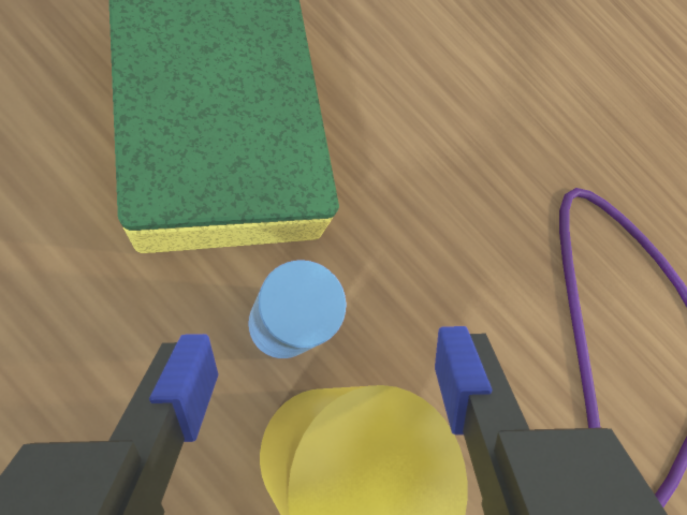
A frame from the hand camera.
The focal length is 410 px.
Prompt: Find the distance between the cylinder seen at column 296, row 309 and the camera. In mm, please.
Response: 124mm.

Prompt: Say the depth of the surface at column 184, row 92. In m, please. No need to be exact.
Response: 0.15m.

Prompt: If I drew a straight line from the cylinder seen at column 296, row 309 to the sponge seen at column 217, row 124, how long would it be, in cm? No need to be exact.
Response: 7cm.

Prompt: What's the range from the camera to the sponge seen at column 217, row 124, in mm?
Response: 147mm.

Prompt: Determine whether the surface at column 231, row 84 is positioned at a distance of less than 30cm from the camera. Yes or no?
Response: Yes.

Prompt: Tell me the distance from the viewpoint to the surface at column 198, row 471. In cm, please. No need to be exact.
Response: 14cm.

